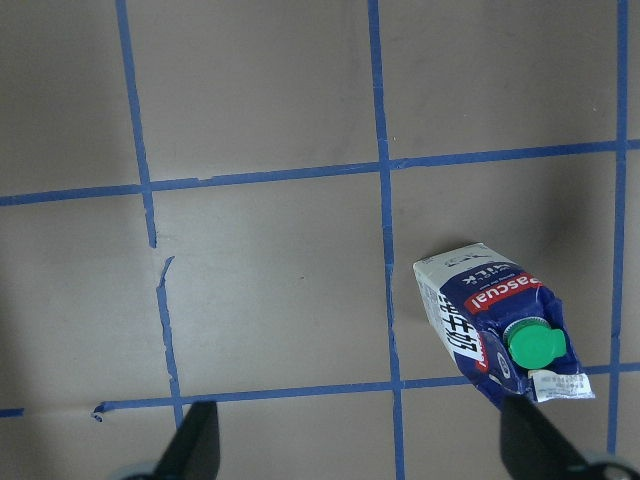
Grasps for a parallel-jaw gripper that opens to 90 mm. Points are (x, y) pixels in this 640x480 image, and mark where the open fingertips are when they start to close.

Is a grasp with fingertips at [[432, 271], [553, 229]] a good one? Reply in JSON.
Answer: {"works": false, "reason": "misses"}

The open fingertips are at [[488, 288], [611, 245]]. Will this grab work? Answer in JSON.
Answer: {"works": false, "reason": "slips"}

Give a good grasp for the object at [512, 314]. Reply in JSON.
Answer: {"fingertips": [[467, 385], [589, 350]]}

